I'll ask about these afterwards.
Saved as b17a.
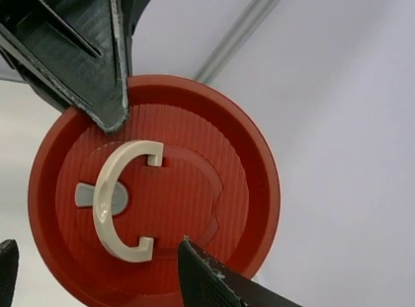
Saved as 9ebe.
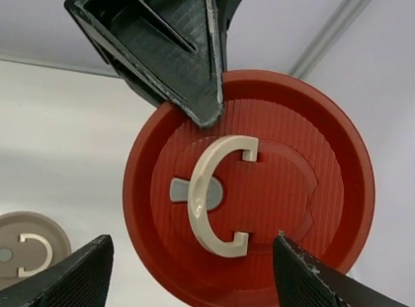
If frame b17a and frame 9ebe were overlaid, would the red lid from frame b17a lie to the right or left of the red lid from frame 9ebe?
Left.

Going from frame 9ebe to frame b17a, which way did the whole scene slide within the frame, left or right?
Left.

